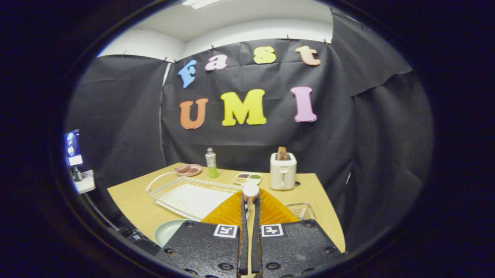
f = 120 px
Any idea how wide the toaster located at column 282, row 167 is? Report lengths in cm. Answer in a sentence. In reality, the toaster located at column 282, row 167 is 12.1 cm wide.
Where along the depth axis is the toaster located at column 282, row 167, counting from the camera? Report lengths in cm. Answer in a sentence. Relative to the camera, the toaster located at column 282, row 167 sits at a depth of 54.5 cm.
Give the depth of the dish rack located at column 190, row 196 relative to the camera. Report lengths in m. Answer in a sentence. In this image, the depth of the dish rack located at column 190, row 196 is roughly 0.470 m.
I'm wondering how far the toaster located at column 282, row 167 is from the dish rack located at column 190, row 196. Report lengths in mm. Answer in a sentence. Measured in 3D, the distance from the dish rack located at column 190, row 196 to the toaster located at column 282, row 167 is 458 mm.
